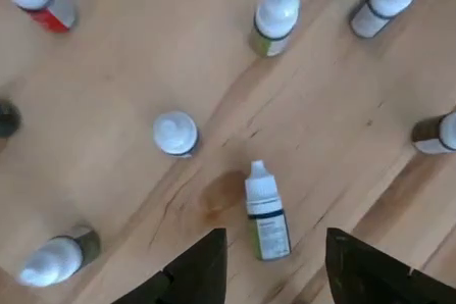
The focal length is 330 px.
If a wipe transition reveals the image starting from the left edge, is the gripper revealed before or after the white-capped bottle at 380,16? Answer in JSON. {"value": "before"}
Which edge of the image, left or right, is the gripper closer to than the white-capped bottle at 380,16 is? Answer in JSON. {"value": "left"}
